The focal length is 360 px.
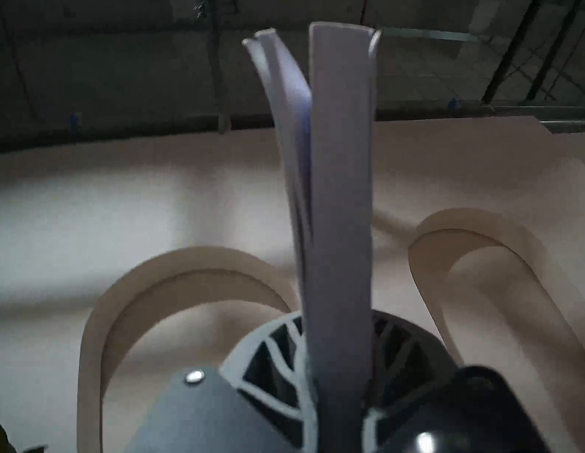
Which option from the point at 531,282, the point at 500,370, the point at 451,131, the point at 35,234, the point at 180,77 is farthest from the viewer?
the point at 451,131

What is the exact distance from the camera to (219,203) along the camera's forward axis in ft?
5.69

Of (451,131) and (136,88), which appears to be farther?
(451,131)

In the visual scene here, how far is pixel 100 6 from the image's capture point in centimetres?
161.4

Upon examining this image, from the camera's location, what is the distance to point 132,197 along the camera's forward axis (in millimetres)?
1731

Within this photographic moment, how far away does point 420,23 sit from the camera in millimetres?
2036

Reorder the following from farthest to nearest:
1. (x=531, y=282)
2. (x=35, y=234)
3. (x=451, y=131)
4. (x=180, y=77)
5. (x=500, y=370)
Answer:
(x=451, y=131) → (x=180, y=77) → (x=531, y=282) → (x=35, y=234) → (x=500, y=370)

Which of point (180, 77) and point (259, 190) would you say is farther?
point (180, 77)

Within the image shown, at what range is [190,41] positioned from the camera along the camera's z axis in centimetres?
184.3

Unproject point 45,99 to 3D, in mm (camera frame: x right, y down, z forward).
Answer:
(-1399, -694, 1934)

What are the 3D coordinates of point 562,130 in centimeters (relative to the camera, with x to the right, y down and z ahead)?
(236.6, -83.4, 271.6)

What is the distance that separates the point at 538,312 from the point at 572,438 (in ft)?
2.00

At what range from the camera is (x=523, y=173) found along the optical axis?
2.00m

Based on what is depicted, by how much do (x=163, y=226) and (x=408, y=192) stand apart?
121.0 cm

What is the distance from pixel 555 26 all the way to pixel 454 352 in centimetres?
351.3

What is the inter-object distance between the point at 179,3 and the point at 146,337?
5.025 ft

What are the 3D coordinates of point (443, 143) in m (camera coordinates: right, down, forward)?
(0.952, -0.524, 2.152)

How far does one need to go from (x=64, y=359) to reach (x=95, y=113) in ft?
4.87

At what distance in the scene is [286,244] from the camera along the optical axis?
1.59 meters

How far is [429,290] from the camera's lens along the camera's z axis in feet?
5.53

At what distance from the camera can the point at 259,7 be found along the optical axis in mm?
1834

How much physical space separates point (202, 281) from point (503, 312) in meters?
1.44

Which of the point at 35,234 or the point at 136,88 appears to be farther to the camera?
the point at 136,88
